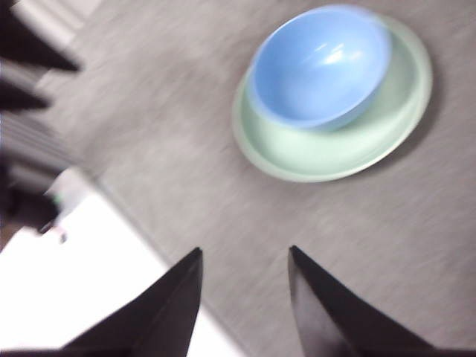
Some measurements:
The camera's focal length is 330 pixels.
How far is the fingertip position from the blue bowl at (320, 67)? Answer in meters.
about 0.308 m
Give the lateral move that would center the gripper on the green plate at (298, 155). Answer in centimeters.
5.8 cm right
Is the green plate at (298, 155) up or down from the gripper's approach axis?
down
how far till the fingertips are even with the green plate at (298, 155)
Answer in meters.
about 0.239 m
